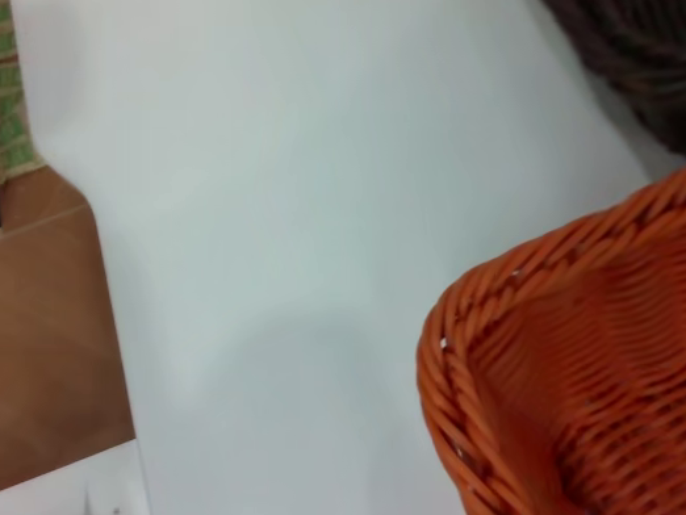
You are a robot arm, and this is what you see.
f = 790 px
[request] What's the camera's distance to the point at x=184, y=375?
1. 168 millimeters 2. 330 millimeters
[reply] 2. 330 millimeters
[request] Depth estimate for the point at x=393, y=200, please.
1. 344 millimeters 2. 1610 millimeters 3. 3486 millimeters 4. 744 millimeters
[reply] 1. 344 millimeters
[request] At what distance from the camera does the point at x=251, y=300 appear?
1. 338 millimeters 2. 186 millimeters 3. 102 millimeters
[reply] 1. 338 millimeters
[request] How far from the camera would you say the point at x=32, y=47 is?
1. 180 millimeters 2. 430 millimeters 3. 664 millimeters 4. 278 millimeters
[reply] 2. 430 millimeters
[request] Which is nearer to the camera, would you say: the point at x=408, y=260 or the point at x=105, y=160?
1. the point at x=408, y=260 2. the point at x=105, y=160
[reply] 1. the point at x=408, y=260
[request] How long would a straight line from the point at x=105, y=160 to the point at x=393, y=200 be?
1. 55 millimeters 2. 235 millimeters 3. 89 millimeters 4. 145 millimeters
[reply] 4. 145 millimeters
